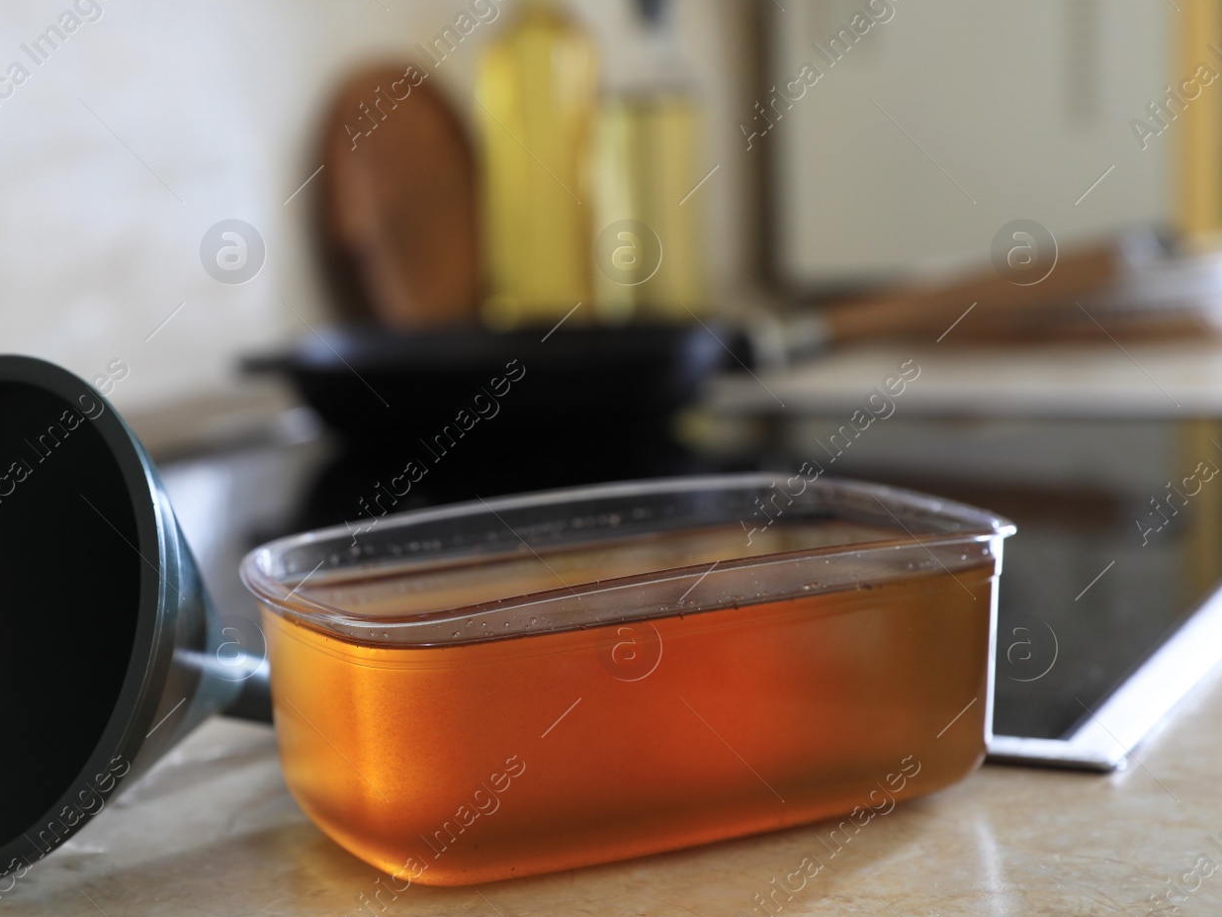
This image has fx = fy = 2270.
[INFO] 3D dist the plastic container with oil at pixel [629, 671] to the yellow oil bottle at pixel [650, 166] (cm): 92
[INFO] which nearer the plastic container with oil vs the tall oil bottle at pixel [536, 153]: plastic container with oil
[INFO] the spot at pixel [898, 583] depth (cm): 51
[INFO] estimated 3D distance, the tall oil bottle at pixel [536, 153] to the spot at pixel [898, 583] (cm): 78
[INFO] the yellow oil bottle at pixel [650, 166] distance from lens (cm): 138
[INFO] camera-to-spot at pixel [247, 43] distance (cm): 115
[INFO] distance camera to the spot at pixel [719, 676] (cm): 50
